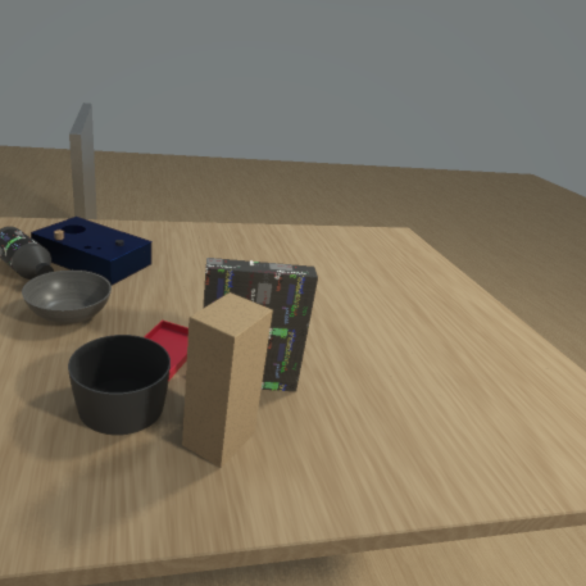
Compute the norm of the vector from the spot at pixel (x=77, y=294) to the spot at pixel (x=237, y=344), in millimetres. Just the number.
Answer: 491
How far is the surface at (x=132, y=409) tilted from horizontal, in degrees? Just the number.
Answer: 84
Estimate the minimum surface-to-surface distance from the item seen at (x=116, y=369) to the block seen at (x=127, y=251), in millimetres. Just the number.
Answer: 287
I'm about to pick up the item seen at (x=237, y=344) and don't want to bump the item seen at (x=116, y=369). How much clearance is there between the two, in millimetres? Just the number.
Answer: 47
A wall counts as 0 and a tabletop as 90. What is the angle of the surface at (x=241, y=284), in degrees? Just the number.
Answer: 0
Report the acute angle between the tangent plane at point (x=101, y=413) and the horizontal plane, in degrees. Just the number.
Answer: 84
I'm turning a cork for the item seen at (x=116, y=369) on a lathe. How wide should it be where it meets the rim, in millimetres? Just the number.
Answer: 126
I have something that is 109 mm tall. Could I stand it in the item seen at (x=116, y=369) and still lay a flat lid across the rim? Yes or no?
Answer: No.
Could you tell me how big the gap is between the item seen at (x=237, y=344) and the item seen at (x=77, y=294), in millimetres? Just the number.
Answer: 280
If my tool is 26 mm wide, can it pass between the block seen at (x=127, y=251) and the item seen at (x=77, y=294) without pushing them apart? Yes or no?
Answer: Yes.
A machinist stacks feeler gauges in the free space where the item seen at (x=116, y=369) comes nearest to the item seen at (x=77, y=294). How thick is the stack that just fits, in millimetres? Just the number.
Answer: 127
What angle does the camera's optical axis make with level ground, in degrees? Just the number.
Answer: 27
